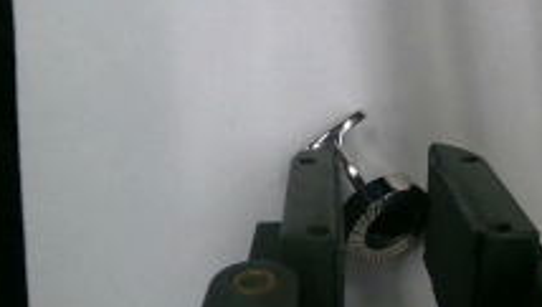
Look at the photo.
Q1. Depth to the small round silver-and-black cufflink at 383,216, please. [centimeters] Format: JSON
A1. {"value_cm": 9.0}

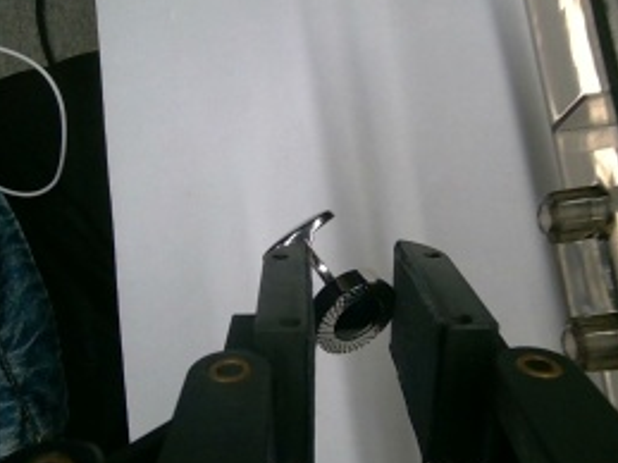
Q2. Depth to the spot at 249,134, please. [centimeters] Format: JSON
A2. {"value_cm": 19.4}

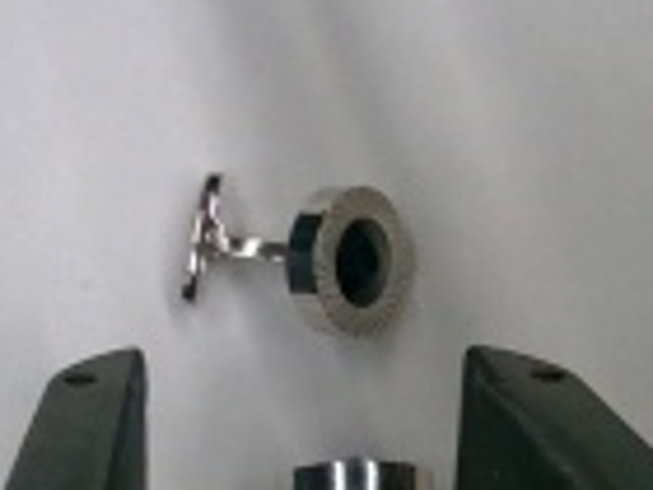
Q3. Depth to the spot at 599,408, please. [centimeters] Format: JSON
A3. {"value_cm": 8.8}

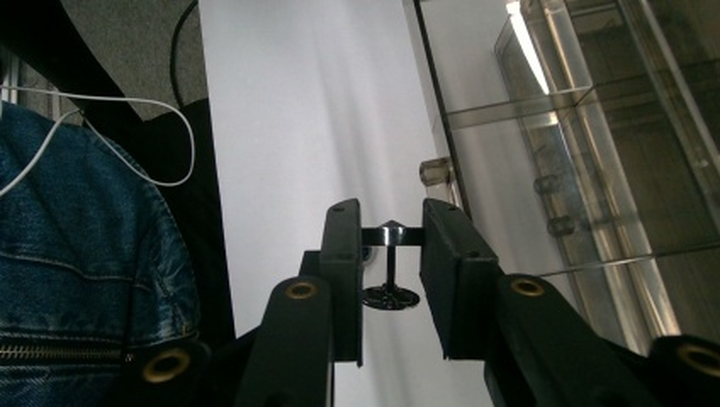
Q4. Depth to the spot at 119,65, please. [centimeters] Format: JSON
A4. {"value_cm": 105.1}

